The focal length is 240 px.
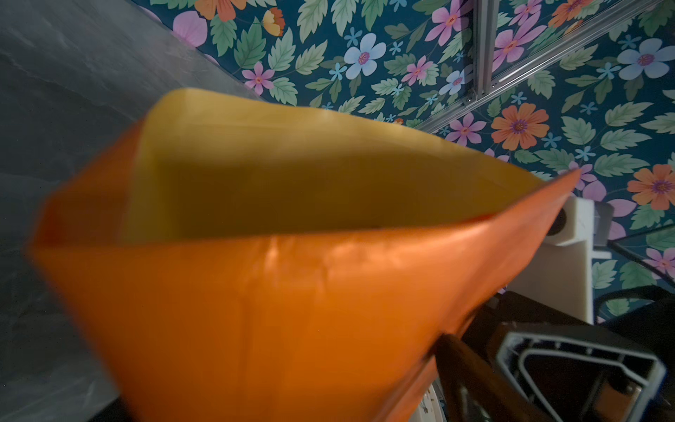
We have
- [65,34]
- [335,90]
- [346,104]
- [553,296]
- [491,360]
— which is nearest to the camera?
[491,360]

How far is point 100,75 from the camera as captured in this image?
8.21 inches

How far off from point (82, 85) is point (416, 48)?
21.12 inches

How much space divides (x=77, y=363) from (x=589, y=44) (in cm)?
95.4

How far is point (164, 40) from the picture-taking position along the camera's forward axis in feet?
0.946

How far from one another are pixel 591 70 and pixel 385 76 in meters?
0.470

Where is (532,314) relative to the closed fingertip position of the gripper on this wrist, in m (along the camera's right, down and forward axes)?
(0.136, 0.010, 0.060)

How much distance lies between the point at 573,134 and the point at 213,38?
30.96 inches

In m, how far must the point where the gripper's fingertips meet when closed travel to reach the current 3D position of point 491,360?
0.080

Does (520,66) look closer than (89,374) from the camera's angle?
No

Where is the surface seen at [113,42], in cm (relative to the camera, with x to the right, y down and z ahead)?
(-20.6, -15.7, 23.1)

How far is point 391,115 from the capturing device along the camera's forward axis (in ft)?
2.159

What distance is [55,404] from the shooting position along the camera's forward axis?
0.407ft

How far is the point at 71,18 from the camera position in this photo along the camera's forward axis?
0.208 m

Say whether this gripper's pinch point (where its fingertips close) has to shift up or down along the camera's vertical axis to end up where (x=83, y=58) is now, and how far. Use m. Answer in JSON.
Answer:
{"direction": "up", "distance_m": 0.176}

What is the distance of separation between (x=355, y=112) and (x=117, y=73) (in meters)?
0.478

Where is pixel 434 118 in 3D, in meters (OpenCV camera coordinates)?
(0.333, -0.270, 0.716)

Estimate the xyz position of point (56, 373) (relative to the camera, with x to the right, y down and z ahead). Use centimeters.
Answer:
(-14.6, 8.1, 12.8)

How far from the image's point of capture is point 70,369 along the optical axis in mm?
133

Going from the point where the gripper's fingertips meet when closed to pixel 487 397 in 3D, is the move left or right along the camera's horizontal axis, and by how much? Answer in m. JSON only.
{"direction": "right", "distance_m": 0.045}

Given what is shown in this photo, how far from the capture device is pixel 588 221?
14.9 cm

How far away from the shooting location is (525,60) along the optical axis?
583 millimetres

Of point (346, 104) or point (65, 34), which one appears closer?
point (65, 34)

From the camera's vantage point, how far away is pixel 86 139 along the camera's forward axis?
0.182m

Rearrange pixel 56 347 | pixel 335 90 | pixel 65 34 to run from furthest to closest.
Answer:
1. pixel 335 90
2. pixel 65 34
3. pixel 56 347

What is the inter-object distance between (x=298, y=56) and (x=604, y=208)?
44.0 cm

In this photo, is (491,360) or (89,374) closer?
(491,360)
